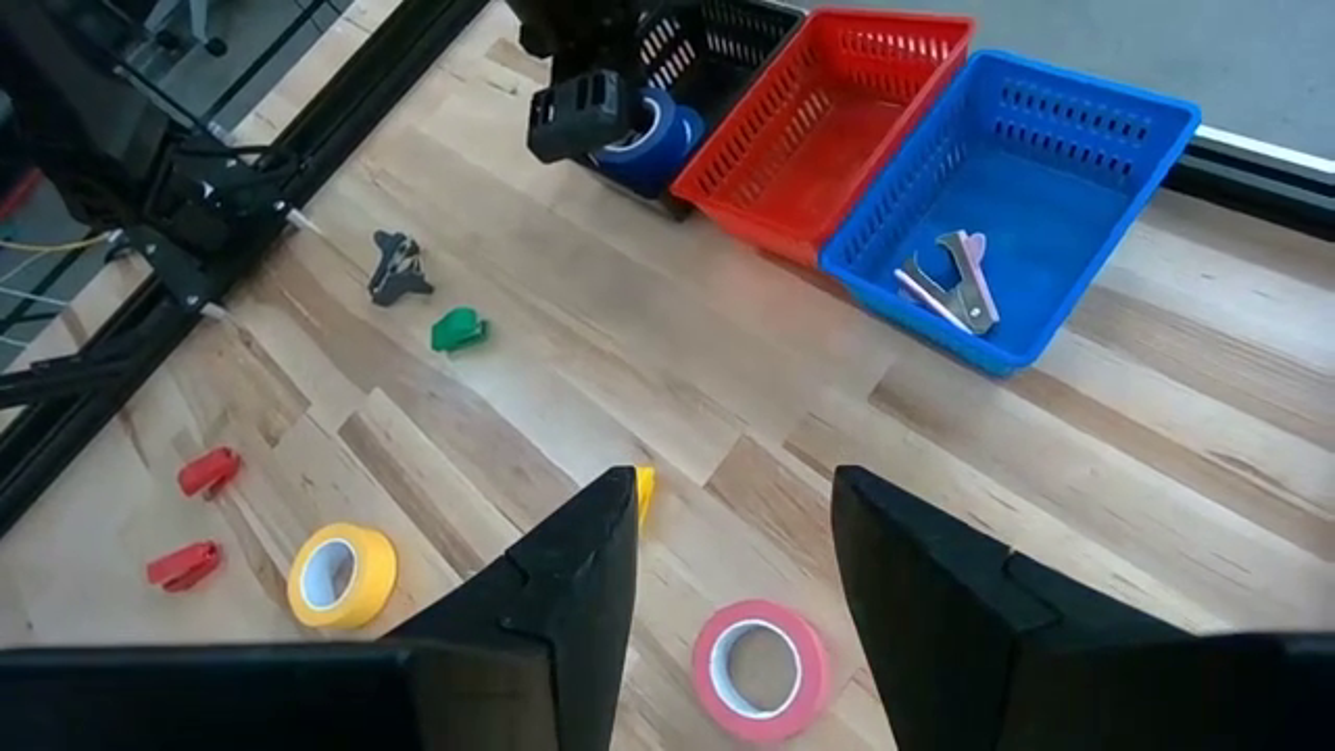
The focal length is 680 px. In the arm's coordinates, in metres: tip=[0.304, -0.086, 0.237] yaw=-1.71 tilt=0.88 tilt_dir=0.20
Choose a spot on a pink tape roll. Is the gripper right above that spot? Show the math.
Pink tape roll: at (781, 618)
Going straight down, the gripper lands at: (907, 631)
Offset right in the picture ≈ -0.054 m
Offset up in the picture ≈ 0.006 m
Picture right, in the arm's axes = (cos(yaw), sin(yaw)) = (cos(-1.71), sin(-1.71)) = (-0.139, -0.990)
Picture up, in the arm's axes = (-sin(yaw), cos(yaw)) = (0.990, -0.139)
Move = offset right × picture right + offset up × picture up = -0.054 × (-0.139, -0.990) + 0.006 × (0.990, -0.139) = (0.013, 0.053) m
Target = tip + move = (0.304, -0.086) + (0.013, 0.053) = (0.317, -0.033) m
Distance to move = √(0.013² + 0.053²) = 0.055 m
Lined up (within 0.02 m)? 0.055 ≥ 0.02, so no
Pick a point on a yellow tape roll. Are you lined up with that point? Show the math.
Yellow tape roll: at (345, 566)
Going straight down, the gripper lands at: (907, 631)
Offset right in the picture ≈ -0.337 m
Offset up in the picture ≈ 0.049 m
Picture right, in the arm's axes = (cos(yaw), sin(yaw)) = (cos(-1.71), sin(-1.71)) = (-0.139, -0.990)
Picture up, in the arm's axes = (-sin(yaw), cos(yaw)) = (0.990, -0.139)
Move = offset right × picture right + offset up × picture up = -0.337 × (-0.139, -0.990) + 0.049 × (0.990, -0.139) = (0.095, 0.327) m
Target = tip + move = (0.304, -0.086) + (0.095, 0.327) = (0.399, 0.241) m
Distance to move = √(0.095² + 0.327²) = 0.341 m
Lined up (within 0.02 m)? 0.341 ≥ 0.02, so no
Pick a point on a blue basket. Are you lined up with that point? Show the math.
Blue basket: at (1031, 165)
Going straight down, the gripper lands at: (907, 631)
Offset right in the picture ≈ 0.104 m
Offset up in the picture ≈ 0.244 m
Picture right, in the arm's axes = (cos(yaw), sin(yaw)) = (cos(-1.71), sin(-1.71)) = (-0.139, -0.990)
Picture up, in the arm's axes = (-sin(yaw), cos(yaw)) = (0.990, -0.139)
Move = offset right × picture right + offset up × picture up = 0.104 × (-0.139, -0.990) + 0.244 × (0.990, -0.139) = (0.227, -0.137) m
Target = tip + move = (0.304, -0.086) + (0.227, -0.137) = (0.531, -0.223) m
Distance to move = √(0.227² + (-0.137)²) = 0.265 m
Lined up (within 0.02 m)? 0.265 ≥ 0.02, so no
